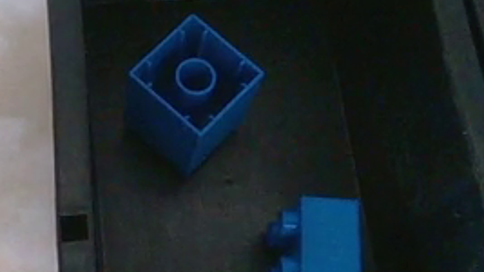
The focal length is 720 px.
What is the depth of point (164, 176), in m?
0.26
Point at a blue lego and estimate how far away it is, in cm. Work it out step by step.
Location: (194, 87)
Endpoints: (147, 140), (230, 46)
Apparent size = sqrt((230 - 147)**2 + (140 - 46)**2) = 125 px
Actual size ~ 4.4 cm
Depth = focal length * actual size / apparent size = 720 * 4.4 / 125 = 25.3 cm
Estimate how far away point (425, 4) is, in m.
0.21
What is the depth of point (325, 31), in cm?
28.6
